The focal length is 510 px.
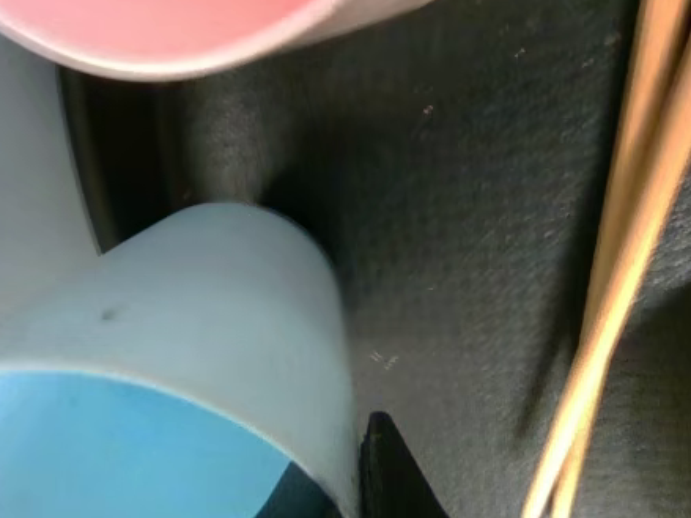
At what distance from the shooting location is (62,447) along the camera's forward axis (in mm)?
108

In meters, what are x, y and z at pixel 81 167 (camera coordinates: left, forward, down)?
(0.077, 0.149, -0.027)

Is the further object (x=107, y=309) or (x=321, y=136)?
(x=321, y=136)

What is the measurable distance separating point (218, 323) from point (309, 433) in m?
0.022

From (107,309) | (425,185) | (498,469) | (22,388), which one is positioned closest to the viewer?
(107,309)

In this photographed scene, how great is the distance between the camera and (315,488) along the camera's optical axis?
0.065m

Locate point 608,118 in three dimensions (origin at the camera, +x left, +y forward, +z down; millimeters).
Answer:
(-58, 110, -31)

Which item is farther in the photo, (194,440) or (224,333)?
(194,440)

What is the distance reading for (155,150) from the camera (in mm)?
154

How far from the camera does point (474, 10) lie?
11.2 centimetres

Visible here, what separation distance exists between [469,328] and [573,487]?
55 mm

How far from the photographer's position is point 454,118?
0.122m

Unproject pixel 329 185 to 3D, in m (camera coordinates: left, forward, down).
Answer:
(0.004, 0.141, -0.020)

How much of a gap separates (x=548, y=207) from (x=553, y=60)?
33mm

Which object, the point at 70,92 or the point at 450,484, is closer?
the point at 70,92

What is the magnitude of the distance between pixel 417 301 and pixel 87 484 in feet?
0.295

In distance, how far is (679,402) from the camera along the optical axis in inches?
5.00

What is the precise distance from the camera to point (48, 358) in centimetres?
6.5

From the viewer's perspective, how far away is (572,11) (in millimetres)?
106

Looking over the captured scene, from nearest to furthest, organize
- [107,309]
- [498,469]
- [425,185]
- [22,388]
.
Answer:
1. [107,309]
2. [22,388]
3. [425,185]
4. [498,469]

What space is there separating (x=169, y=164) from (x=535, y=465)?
0.141 metres

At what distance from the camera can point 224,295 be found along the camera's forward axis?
8.8 cm

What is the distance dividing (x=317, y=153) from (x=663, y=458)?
123mm
